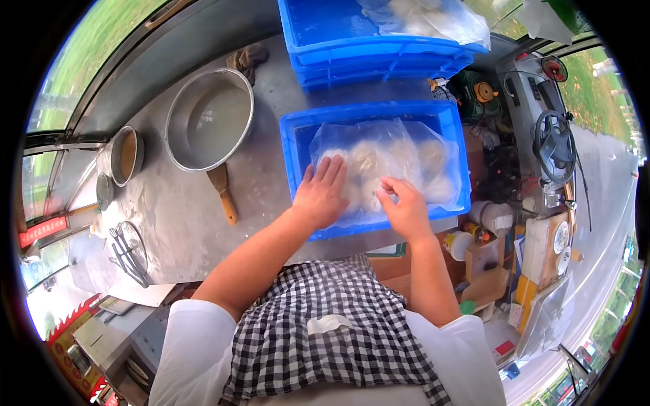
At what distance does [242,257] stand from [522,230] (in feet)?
5.646

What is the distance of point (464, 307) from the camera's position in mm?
1376

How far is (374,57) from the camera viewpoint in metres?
0.326

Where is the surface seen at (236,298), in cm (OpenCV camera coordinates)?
(-15.0, 12.9, 27.8)

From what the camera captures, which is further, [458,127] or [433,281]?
[458,127]

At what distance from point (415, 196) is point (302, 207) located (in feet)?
0.678

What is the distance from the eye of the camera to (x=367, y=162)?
0.477 meters

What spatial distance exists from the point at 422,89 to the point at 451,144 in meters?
0.198

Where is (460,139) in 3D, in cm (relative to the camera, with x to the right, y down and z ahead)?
(32.0, -19.1, 43.0)

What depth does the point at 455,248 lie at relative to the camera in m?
1.304

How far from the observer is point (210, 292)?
0.257 metres

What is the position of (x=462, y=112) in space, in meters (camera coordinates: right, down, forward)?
(0.831, -0.660, 1.030)

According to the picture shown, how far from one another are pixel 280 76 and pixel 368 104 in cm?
27.0

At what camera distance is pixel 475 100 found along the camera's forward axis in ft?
2.908

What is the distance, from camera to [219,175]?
0.513m

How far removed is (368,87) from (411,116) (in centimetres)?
14.2

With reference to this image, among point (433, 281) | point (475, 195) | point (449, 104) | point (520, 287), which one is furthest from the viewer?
point (475, 195)

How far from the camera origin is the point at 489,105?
2.948 feet

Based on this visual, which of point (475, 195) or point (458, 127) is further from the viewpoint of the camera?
point (475, 195)

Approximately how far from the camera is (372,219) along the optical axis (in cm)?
50.3

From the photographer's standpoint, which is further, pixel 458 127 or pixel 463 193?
pixel 463 193

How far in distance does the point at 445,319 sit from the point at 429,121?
50.3 centimetres

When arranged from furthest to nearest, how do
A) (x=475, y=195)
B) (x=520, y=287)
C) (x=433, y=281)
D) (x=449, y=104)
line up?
(x=475, y=195)
(x=520, y=287)
(x=449, y=104)
(x=433, y=281)
